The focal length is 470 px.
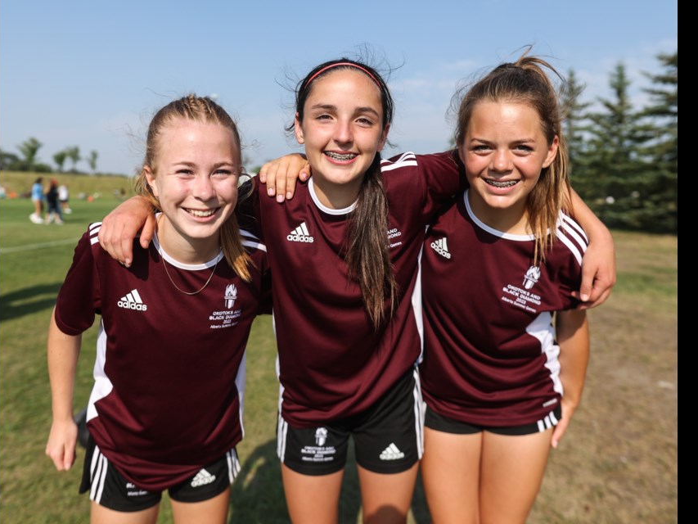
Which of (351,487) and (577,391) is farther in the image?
(351,487)

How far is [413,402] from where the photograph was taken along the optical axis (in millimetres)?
2415

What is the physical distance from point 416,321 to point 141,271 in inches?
52.5

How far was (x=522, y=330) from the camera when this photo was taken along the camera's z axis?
2.30 metres

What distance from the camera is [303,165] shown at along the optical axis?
2165 millimetres

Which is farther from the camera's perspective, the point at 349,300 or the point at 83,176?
the point at 83,176

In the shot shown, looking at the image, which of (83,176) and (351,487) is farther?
(83,176)

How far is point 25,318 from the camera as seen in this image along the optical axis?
6755 millimetres

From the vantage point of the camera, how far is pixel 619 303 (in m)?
8.58

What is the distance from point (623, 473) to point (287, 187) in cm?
339

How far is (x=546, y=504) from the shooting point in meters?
3.22

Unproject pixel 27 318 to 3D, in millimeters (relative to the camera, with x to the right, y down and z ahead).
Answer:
(-4732, 836, 6759)

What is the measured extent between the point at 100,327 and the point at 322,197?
47.4 inches

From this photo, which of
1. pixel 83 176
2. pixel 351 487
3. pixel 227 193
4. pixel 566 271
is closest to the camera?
pixel 227 193

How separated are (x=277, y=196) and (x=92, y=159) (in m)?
86.7

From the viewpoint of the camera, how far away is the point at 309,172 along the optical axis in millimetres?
2160

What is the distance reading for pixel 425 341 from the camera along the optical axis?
2.43 meters

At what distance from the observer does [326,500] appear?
2.29 metres

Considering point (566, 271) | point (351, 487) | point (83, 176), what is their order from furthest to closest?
point (83, 176)
point (351, 487)
point (566, 271)

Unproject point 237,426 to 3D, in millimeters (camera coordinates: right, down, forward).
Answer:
(-536, 794, 2236)

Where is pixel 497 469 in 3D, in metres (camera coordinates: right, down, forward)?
(0.74, 1.04, 2.35)

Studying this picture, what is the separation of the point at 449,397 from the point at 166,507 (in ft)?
7.00

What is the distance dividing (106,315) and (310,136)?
1.17 meters
